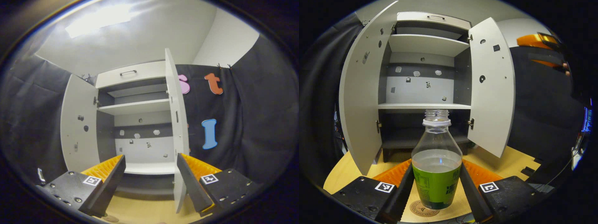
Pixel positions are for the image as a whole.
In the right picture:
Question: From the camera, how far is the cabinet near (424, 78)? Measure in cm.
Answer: 67.4 cm

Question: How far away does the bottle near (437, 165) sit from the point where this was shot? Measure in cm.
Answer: 9.3 cm

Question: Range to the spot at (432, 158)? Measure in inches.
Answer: 3.8 in

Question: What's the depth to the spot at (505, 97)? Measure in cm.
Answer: 33.2 cm

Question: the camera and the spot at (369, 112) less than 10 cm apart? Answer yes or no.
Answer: no

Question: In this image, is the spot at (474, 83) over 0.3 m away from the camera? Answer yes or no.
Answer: yes

